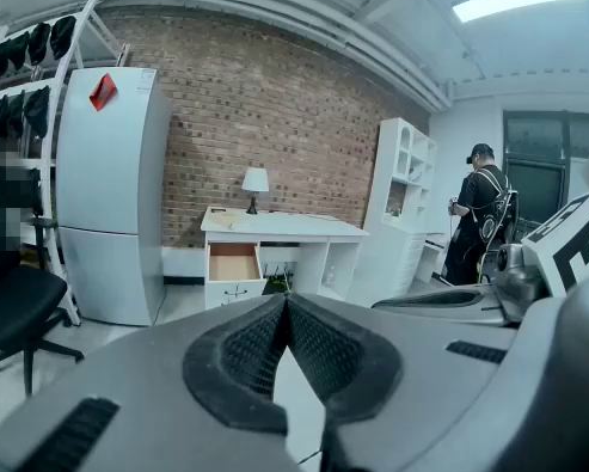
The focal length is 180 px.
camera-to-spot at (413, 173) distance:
2.03 m
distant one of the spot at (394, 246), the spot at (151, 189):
the spot at (394, 246)
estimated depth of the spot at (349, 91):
1.57 m
